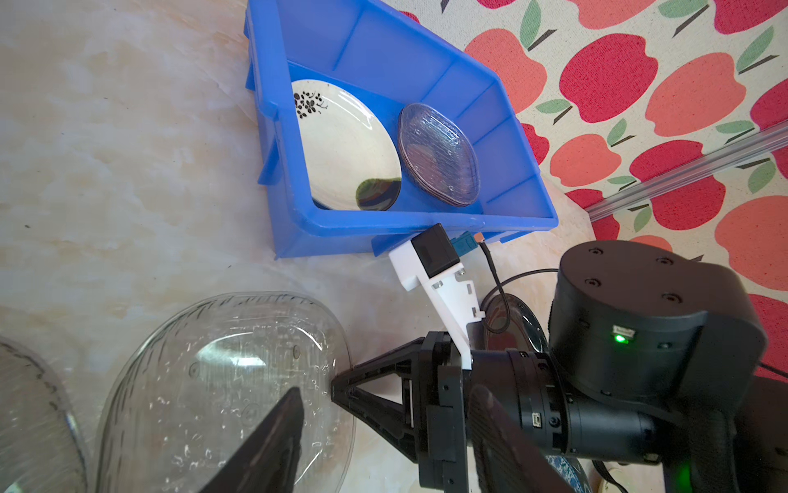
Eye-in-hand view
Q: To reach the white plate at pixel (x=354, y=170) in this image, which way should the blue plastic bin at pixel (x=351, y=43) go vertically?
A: down
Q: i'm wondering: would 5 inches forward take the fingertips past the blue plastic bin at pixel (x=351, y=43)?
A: nope
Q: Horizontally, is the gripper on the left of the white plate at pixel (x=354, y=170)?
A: nope
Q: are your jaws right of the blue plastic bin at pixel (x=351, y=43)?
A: yep
